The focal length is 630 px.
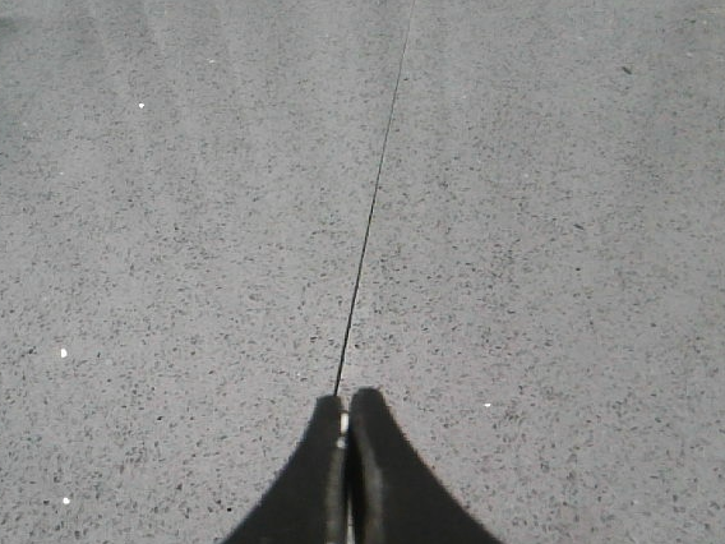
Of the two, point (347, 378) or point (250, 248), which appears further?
point (250, 248)

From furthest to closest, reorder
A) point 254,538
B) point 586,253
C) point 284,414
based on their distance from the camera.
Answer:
1. point 586,253
2. point 284,414
3. point 254,538

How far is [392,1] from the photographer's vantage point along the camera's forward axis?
0.57 meters

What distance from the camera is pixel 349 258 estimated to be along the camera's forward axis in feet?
1.20

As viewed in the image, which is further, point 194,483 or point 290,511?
point 194,483

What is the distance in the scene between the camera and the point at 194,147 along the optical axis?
0.44m

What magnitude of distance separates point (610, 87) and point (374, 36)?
0.635 ft

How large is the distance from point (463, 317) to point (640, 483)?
0.364 feet

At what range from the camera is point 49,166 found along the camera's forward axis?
17.17 inches

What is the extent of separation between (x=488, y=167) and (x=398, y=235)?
85 millimetres

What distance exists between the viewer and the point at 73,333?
0.34 m

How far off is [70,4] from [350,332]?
474 mm

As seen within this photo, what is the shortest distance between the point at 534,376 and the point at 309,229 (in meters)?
0.16

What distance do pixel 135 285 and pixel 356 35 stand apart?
299 millimetres

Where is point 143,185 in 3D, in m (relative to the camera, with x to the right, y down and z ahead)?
(-0.147, -0.058, 0.418)

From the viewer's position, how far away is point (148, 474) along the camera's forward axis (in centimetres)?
28.6

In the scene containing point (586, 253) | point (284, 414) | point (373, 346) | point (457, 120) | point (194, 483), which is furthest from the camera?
point (457, 120)

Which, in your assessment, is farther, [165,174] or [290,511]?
[165,174]

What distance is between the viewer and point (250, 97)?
480mm

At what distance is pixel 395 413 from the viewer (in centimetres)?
30.2

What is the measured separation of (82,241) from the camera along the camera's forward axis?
386 mm

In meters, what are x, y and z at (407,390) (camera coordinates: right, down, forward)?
(0.022, 0.058, 0.309)

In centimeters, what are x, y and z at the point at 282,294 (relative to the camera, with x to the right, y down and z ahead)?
(-4.5, 1.3, 35.2)
